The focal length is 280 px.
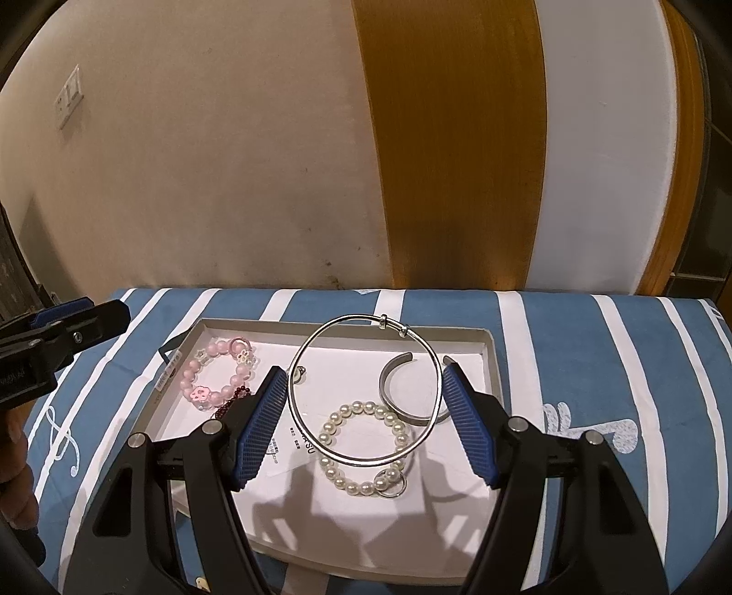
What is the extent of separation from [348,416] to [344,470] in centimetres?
4.5

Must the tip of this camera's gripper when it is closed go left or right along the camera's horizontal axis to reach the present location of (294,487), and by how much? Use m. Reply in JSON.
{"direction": "left", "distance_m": 0.051}

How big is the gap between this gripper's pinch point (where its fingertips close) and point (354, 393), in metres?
0.101

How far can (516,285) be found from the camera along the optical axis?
0.301 metres

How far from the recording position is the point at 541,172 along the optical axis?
0.696 ft

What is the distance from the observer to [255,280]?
410mm

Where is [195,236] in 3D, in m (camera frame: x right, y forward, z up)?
(-0.265, 0.377, 0.095)

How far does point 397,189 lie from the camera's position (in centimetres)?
26.1

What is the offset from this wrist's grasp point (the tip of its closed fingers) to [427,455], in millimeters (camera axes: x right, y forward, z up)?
(42, 42, -73)

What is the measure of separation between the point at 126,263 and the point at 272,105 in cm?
51.6

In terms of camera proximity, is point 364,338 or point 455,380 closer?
point 455,380

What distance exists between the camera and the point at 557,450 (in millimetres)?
62

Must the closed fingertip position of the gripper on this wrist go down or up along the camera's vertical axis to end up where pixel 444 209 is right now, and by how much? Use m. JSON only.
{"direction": "up", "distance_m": 0.124}

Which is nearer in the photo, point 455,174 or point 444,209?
point 455,174

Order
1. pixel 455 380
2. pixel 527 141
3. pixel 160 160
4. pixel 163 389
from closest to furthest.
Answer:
pixel 455 380 < pixel 527 141 < pixel 163 389 < pixel 160 160

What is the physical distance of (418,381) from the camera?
0.220 m

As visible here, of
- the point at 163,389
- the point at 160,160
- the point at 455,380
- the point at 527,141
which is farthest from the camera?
the point at 160,160

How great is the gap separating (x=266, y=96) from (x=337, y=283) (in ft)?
0.832

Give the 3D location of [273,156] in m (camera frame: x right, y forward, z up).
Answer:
(-0.103, 0.276, 0.158)

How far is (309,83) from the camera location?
0.215 meters

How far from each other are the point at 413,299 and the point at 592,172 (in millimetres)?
247

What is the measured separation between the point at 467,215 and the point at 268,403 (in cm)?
24.8

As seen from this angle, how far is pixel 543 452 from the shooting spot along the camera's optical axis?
5.8cm

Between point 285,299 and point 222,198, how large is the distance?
0.535 ft

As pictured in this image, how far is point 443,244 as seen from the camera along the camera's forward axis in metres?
0.289

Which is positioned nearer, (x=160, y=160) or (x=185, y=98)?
(x=185, y=98)

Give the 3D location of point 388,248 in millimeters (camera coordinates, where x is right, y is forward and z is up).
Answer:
(26, 324, 57)
